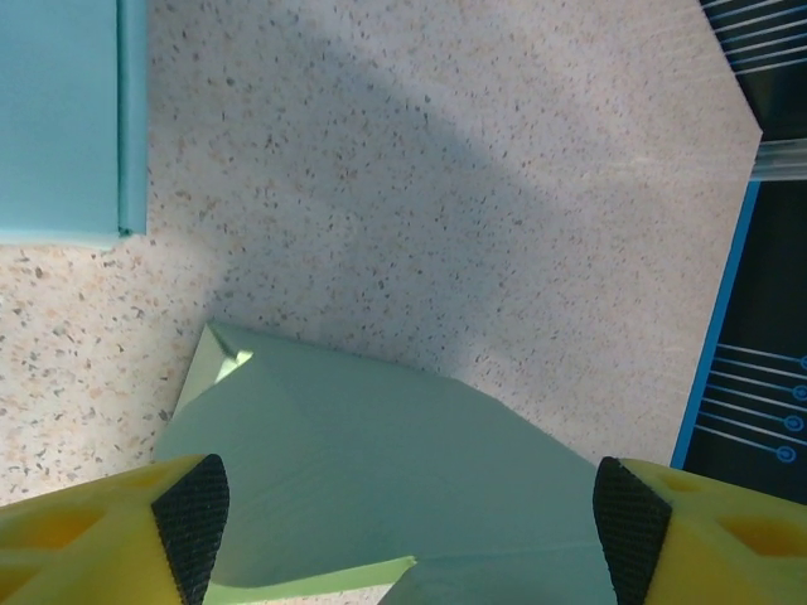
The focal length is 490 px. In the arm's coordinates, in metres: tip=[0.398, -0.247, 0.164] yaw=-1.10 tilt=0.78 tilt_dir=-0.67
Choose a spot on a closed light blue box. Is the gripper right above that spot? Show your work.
Closed light blue box: at (62, 115)
Spot straight below the gripper: (173, 336)
Gap right in the image ≈ -0.035 m
Gap up in the image ≈ 0.079 m
Image right, in the arm's axes = (cos(yaw), sin(yaw)) = (cos(-1.10), sin(-1.10)) = (0.454, -0.891)
Image up, in the arm's axes = (-sin(yaw), cos(yaw)) = (0.891, 0.454)
Move = gap right * image right + gap up * image up = -0.035 * (0.454, -0.891) + 0.079 * (0.891, 0.454) = (0.054, 0.067) m
Target = tip + move = (0.398, -0.247) + (0.054, 0.067) = (0.452, -0.180) m
Distance to move = sqrt(0.054^2 + 0.067^2) = 0.086 m
Lined up (within 0.02 m)? 0.086 >= 0.02, so no
